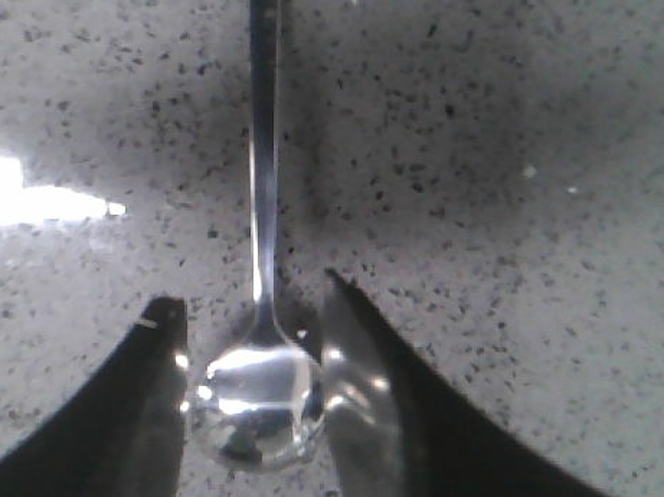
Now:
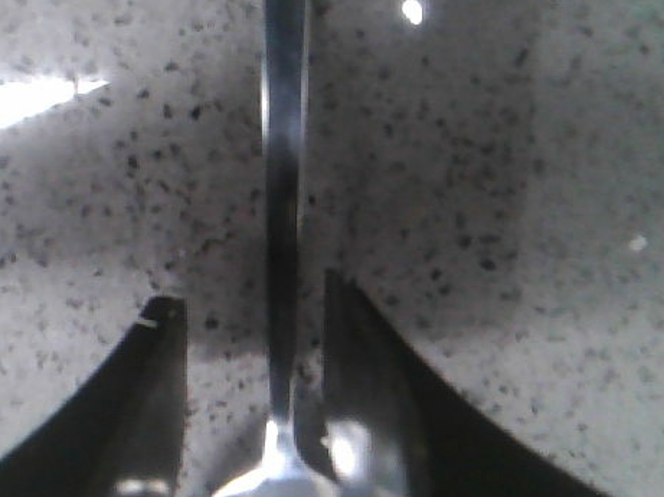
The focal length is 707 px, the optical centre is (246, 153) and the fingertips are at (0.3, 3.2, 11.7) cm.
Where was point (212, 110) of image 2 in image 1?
[213, 68]
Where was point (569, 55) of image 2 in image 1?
[466, 29]
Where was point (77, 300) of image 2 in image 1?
[113, 213]
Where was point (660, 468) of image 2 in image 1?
[567, 362]
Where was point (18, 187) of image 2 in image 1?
[73, 125]
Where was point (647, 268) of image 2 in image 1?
[539, 191]
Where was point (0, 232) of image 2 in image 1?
[59, 158]
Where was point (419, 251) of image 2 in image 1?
[366, 176]
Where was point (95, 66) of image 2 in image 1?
[131, 36]
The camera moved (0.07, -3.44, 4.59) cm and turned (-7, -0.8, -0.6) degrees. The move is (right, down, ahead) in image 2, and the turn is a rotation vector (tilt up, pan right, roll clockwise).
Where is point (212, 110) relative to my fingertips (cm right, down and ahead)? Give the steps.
Same point in image 1: (213, 68)
Lens distortion: small
Corrected for the turn = (213, 68) rotated by (7, 0.8, 0.6) degrees = (224, -22)
Shift in y = -22 - 110 = -132 px
Pixels from centre = -22 - 153 = -175 px
Depth = (focal length * move down - pixels from centre * move ahead) / shift = (707 * (-3.44) - (-175) * 4.59) / (-132) = (-2432.08 - (-803.25)) / (-132) = -1628.83 / (-132) = 12.3 cm
Right of the camera = (x - centre x) * depth / focal length = (212 - 246) * 12.3 / 707 = -0.6 cm
Down from the camera = (y - centre y) * depth / focal length = (110 - 153) * 12.3 / 707 = -0.7 cm
Offset = (right, down, depth) - fingertips = (-0.6, -0.7, 12.3) - (0.3, 3.2, 11.7) = (-0.9, -3.9, 0.6) cm
Between the fingers? no
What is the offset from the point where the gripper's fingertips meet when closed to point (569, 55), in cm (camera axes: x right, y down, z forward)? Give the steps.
Same point in image 1: (466, 29)
Lens distortion: small
Corrected for the turn = (466, 29) rotated by (7, 0.8, 0.6) degrees = (485, -61)
Shift in y = -61 - 55 = -116 px
Pixels from centre = -61 - 153 = -214 px
Depth = (focal length * move down - pixels from centre * move ahead) / shift = (707 * (-3.44) - (-214) * 4.59) / (-116) = (-2432.08 - (-982.26)) / (-116) = -1449.82 / (-116) = 12.5 cm
Right of the camera = (x - centre x) * depth / focal length = (569 - 246) * 12.5 / 707 = 5.7 cm
Down from the camera = (y - centre y) * depth / focal length = (55 - 153) * 12.5 / 707 = -1.7 cm
Offset = (right, down, depth) - fingertips = (5.7, -1.7, 12.5) - (0.3, 3.2, 11.7) = (5.4, -4.9, 0.8) cm
Between the fingers? no
